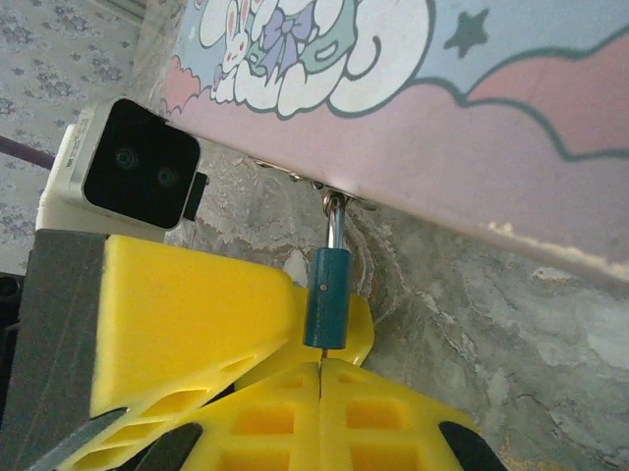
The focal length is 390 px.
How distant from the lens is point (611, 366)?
0.088 metres

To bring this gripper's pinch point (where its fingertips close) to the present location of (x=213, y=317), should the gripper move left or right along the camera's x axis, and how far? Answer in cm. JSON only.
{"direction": "left", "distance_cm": 2.2}

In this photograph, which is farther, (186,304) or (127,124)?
(127,124)

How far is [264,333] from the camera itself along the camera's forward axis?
3.14 inches

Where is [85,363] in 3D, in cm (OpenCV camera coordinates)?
(-4.3, 2.4, 7.1)

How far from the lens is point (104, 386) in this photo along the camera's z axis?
68mm

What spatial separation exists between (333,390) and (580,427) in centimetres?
6.3

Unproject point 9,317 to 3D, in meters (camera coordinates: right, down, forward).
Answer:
(-0.090, 0.024, 0.111)

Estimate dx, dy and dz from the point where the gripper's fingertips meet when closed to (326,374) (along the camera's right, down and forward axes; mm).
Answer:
(1, -6, -11)

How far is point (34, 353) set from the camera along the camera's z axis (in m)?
0.084

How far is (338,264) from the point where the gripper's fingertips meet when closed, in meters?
0.029

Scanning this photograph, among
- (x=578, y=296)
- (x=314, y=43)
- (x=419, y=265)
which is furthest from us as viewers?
(x=419, y=265)

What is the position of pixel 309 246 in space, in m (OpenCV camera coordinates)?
(-0.003, 0.005, 0.182)

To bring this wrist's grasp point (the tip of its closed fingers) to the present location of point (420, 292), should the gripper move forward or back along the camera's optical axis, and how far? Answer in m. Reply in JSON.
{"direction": "forward", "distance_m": 0.038}

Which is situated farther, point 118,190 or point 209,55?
point 118,190

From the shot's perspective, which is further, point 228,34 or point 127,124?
point 127,124

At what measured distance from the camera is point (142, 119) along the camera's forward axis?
14.5 cm

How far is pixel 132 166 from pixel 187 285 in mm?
84

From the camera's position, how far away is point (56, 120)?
2.015 feet

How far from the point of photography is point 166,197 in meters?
0.155

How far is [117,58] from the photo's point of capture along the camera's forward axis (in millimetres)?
670

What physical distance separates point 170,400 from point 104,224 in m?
0.083

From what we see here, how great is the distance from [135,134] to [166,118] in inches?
0.56

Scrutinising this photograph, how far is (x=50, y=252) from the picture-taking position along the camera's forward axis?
93mm

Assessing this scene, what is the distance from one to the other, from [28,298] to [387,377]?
11.0 cm

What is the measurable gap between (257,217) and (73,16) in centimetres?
64.7

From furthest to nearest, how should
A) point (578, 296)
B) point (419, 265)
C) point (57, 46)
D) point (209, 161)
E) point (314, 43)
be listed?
point (57, 46) → point (209, 161) → point (419, 265) → point (578, 296) → point (314, 43)
